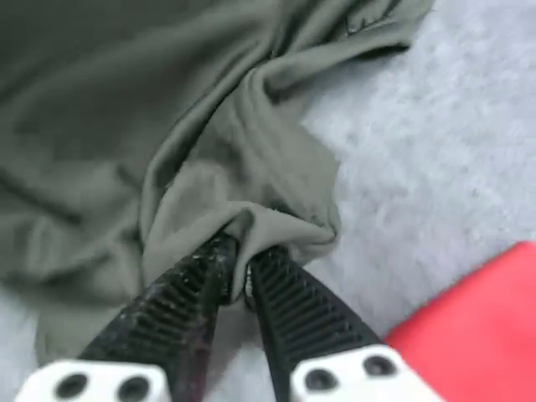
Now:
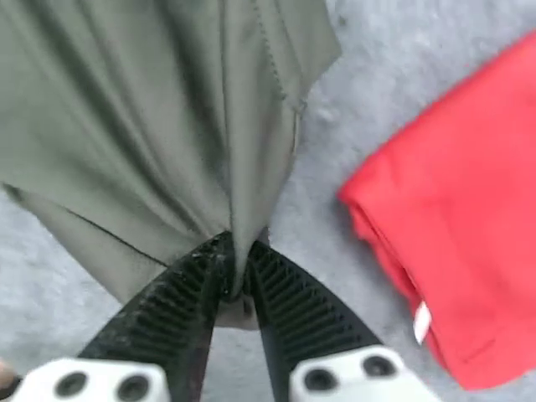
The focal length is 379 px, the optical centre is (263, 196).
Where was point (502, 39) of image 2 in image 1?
[481, 261]
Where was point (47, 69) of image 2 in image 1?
[120, 253]
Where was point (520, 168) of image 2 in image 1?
[492, 374]
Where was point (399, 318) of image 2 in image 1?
out of view
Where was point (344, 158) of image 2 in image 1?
hidden
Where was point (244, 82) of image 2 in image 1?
hidden
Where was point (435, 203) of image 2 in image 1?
out of view
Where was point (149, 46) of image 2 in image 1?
hidden
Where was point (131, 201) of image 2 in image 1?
hidden
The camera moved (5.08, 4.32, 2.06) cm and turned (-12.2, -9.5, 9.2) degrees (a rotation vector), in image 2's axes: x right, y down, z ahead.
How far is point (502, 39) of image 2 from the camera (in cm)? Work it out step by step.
In image 1: (481, 261)
Lens distortion: small
Without the rotation = (481, 261) rotated by (12.2, 9.5, -9.2) degrees = (575, 138)
Parallax in y = 138 − 39 = 99 px
Pixels from centre = 138 − 196 = -58 px
Depth = (focal length × move down − pixels from centre × move ahead) / parallax = (379 × 4.32 − (-58) × 2.06) / 99 = (1637.28 − (-119.48)) / 99 = 1756.76 / 99 = 17.7 cm
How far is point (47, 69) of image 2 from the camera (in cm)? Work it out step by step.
In image 1: (120, 253)
Lens distortion: small
Without the rotation = (120, 253) rotated by (12.2, 9.5, -9.2) degrees = (193, 187)
Parallax in x = 193 − 47 = 146 px
Pixels from centre = 193 − 263 = -70 px
Depth = (focal length × move right − pixels from centre × move ahead) / parallax = (379 × 5.08 − (-70) × 2.06) / 146 = (1925.32 − (-144.2)) / 146 = 2069.52 / 146 = 14.2 cm
